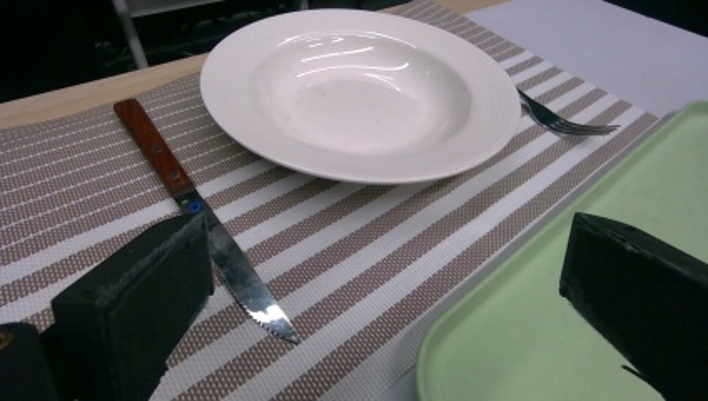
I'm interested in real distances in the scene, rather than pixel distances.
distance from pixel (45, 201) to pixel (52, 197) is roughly 3 mm
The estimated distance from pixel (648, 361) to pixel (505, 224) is 149 mm.
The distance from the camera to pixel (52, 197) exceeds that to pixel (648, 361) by 129 mm.
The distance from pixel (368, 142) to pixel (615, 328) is 183 mm.
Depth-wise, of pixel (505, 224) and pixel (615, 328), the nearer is pixel (615, 328).
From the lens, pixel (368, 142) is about 240 mm away.
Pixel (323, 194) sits 216 mm from the camera.
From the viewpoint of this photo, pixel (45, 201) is 195 mm away.
